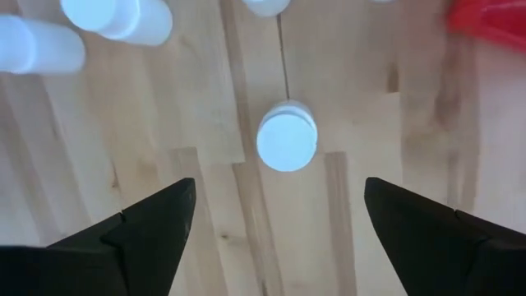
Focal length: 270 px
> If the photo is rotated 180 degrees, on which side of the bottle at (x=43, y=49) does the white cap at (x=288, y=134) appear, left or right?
Left.
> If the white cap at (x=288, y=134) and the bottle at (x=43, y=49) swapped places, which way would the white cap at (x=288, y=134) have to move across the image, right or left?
Left.
